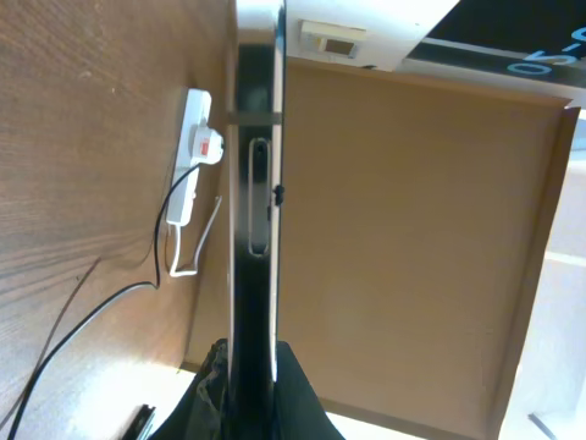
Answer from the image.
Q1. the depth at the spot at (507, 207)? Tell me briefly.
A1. 41.4 inches from the camera.

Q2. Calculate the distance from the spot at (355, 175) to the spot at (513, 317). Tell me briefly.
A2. Roughly 21.4 inches in a straight line.

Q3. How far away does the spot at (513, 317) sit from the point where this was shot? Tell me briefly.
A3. 41.6 inches from the camera.

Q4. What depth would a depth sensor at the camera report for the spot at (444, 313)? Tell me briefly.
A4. Estimated at 41.2 inches.

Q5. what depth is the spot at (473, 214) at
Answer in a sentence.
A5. That's 41.2 inches.

